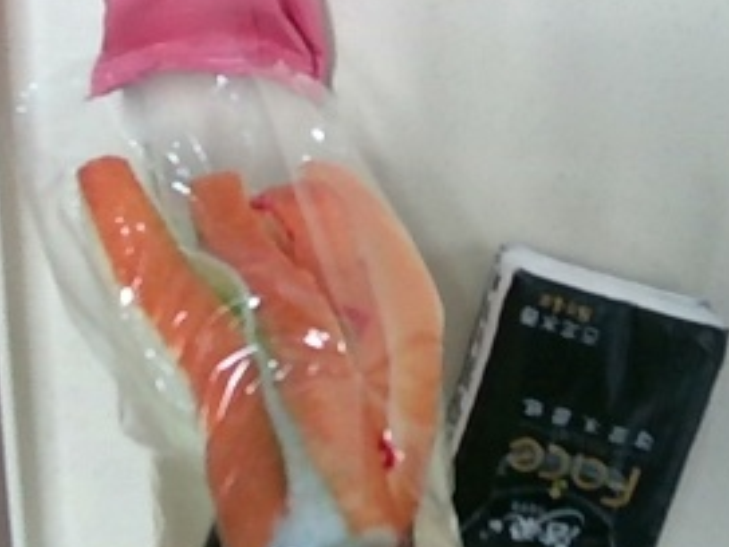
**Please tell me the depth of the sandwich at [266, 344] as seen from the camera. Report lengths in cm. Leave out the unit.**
13.3

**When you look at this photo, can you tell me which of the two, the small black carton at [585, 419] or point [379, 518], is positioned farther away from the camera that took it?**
small black carton at [585, 419]

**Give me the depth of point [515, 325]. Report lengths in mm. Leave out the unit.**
231

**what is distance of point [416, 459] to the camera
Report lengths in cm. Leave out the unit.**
13.4

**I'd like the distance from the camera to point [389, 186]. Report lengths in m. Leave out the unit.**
0.252

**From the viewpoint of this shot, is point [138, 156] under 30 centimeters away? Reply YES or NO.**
YES

